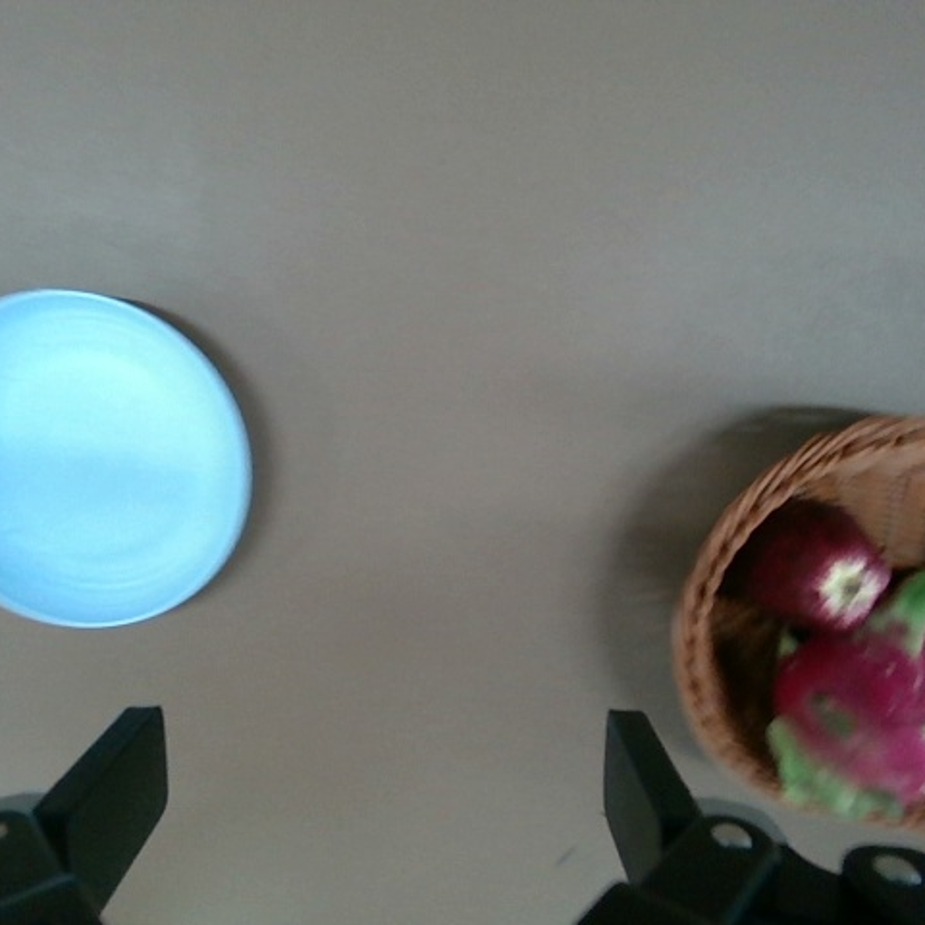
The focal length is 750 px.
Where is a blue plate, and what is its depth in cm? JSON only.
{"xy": [72, 444], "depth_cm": 44.6}
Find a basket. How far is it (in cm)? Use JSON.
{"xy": [895, 496], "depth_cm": 45.7}
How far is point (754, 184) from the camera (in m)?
0.42
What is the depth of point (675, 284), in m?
0.43
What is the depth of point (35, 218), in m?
0.42
